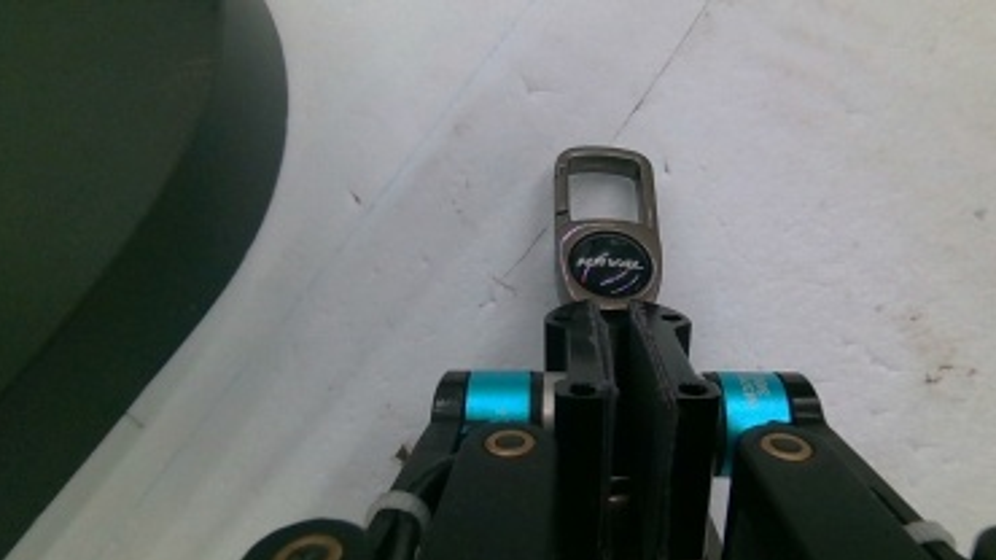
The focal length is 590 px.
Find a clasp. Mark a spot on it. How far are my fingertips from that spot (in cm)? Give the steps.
Where the fingertips would meet: pixel (604, 361), depth ≈ 11.4 cm
Clasp: pixel (604, 240), depth ≈ 10.1 cm
Forward = object depth - fingertip depth = 10.1 - 11.4 = -1.3 cm
Right of the fingertips ≈ -0.1 cm
Down from the fingertips ≈ -2.2 cm
Distance = sqrt(forward^2 + right^2 + down^2) = sqrt((-1.3)^2 + (-0.1)^2 + (-2.2)^2) = 2.6 cm
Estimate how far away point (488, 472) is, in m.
0.067
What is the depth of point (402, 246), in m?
0.129
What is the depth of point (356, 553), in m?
0.058
